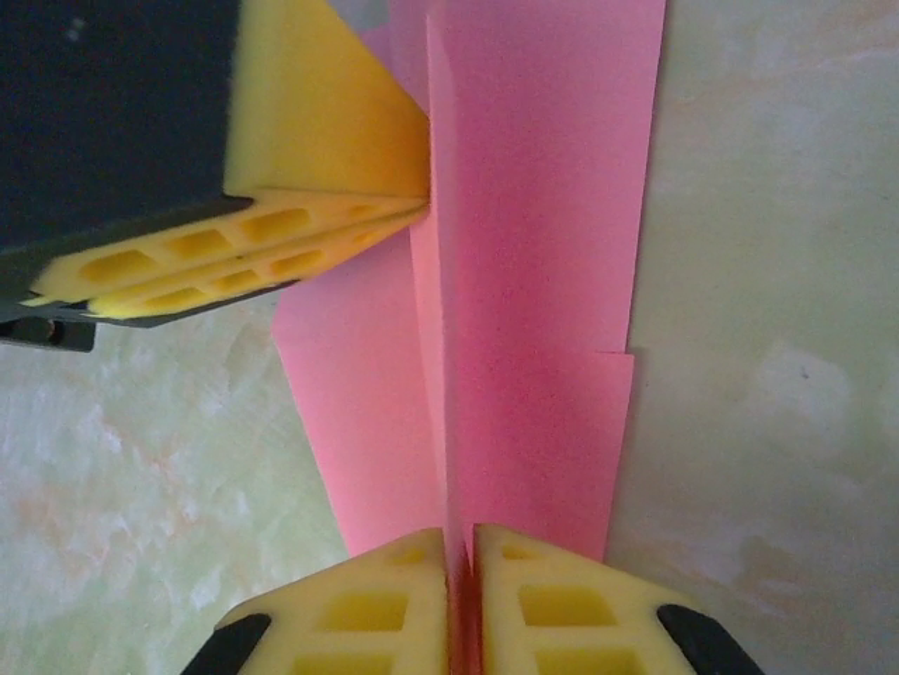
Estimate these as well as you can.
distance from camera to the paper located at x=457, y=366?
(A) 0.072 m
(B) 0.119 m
(B) 0.119 m

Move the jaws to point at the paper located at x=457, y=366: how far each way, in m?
Left: 0.001 m; up: 0.017 m

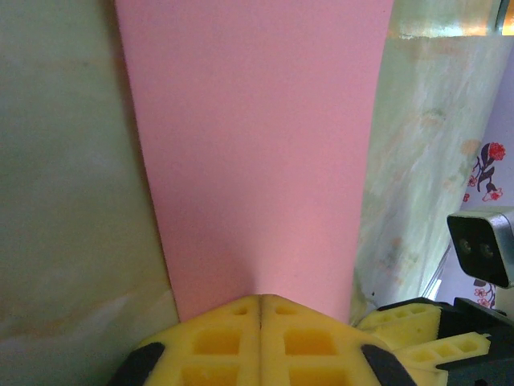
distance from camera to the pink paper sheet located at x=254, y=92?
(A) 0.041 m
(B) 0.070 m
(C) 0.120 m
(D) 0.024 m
(B) 0.070 m

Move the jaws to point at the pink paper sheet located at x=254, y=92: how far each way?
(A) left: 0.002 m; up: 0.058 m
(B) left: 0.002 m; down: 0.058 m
(A) left: 0.002 m; up: 0.058 m

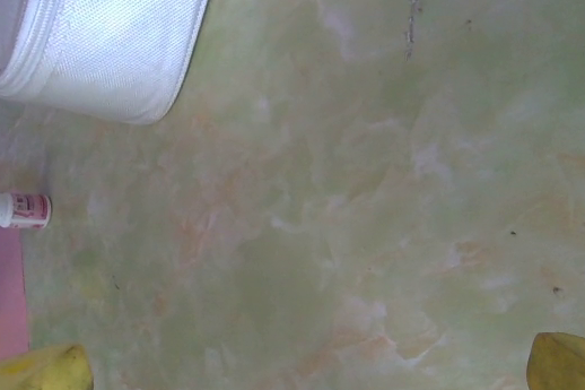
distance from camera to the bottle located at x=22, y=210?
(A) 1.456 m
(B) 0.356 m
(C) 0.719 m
(B) 0.356 m

